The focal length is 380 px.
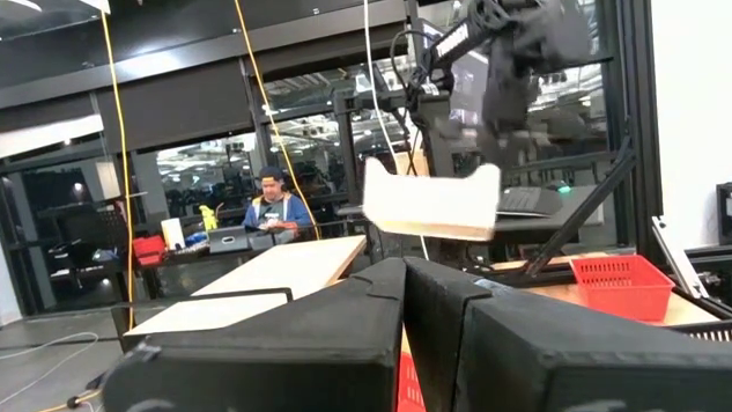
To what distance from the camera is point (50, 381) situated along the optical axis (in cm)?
229.6

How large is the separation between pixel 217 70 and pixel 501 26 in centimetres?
292.4

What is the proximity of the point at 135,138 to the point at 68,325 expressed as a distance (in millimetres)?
1762

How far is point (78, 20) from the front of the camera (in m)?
3.042

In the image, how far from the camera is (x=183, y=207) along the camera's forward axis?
10.270 feet

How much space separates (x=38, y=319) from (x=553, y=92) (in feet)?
16.235

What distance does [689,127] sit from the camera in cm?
227.4

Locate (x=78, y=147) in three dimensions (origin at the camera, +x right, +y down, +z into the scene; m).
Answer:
(-2.434, -0.493, 3.156)

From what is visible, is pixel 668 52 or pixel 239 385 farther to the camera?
pixel 668 52

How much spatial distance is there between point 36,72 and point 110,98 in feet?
2.337

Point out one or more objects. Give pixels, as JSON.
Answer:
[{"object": "person", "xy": [273, 207]}]

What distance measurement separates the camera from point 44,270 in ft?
10.907

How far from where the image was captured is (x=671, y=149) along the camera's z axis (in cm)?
230.9

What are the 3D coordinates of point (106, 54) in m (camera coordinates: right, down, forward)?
(-2.110, -1.229, 3.049)

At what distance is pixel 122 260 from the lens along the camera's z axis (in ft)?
7.122

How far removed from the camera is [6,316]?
333.3 cm

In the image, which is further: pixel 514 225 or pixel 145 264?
pixel 145 264

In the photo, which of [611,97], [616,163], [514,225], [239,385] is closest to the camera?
[239,385]
